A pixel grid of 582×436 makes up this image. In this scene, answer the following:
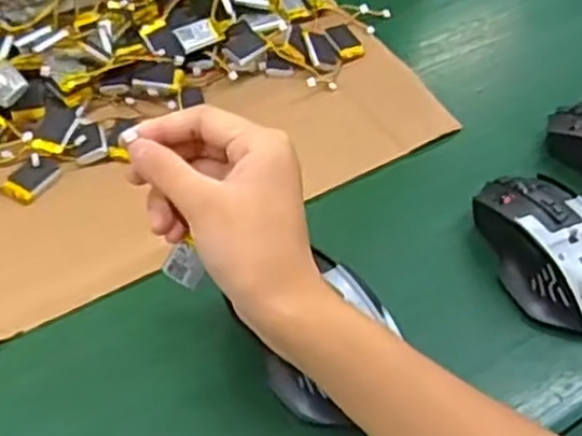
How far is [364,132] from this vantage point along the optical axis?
54.9 cm

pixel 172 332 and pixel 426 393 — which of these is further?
pixel 172 332

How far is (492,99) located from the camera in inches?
23.37

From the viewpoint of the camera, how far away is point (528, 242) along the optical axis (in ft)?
1.503

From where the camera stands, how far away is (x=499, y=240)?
1.588 ft

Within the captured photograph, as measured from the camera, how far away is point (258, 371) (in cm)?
42.9

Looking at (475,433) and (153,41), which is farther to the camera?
(153,41)

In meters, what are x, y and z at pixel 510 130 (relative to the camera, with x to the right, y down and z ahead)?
(0.167, -0.066, 0.594)

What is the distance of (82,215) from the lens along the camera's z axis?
0.486 meters

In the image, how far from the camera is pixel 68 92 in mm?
524

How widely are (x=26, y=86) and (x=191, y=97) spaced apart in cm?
11.0

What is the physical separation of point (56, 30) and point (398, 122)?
240 millimetres

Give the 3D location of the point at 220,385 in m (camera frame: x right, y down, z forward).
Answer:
(-0.038, 0.090, 0.430)

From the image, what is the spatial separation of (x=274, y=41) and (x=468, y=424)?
0.343 m

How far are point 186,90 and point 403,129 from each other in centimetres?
15.3

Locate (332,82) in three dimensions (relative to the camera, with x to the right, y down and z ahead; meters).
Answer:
(0.031, -0.100, 0.583)

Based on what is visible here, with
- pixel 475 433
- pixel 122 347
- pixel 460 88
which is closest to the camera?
pixel 475 433

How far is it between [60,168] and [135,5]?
0.507 feet

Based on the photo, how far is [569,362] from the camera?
17.36 inches

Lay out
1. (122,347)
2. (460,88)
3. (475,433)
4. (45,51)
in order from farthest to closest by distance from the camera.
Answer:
(460,88), (45,51), (122,347), (475,433)

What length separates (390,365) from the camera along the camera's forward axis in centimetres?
34.0

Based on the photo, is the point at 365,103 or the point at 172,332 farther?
the point at 365,103

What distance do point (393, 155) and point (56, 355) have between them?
24.6 cm
